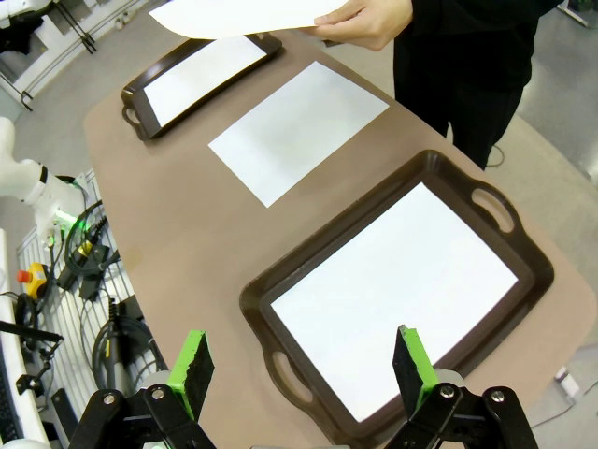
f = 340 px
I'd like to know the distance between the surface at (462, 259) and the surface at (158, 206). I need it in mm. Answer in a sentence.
Taking depth into account, the surface at (462, 259) and the surface at (158, 206) are 549 millimetres apart.
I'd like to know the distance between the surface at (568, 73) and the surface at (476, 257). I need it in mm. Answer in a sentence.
Taking depth into account, the surface at (568, 73) and the surface at (476, 257) are 2171 millimetres apart.
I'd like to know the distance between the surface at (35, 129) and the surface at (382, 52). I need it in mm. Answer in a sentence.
Taking depth into account, the surface at (35, 129) and the surface at (382, 52) are 3536 millimetres apart.
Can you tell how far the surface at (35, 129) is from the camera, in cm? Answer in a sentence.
From the lens, the surface at (35, 129) is about 274.2 centimetres away.
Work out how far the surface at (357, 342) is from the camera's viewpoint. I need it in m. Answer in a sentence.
Looking through the camera, the surface at (357, 342) is about 0.439 metres away.
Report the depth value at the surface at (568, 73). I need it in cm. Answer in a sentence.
In this image, the depth of the surface at (568, 73) is roughly 152.9 centimetres.
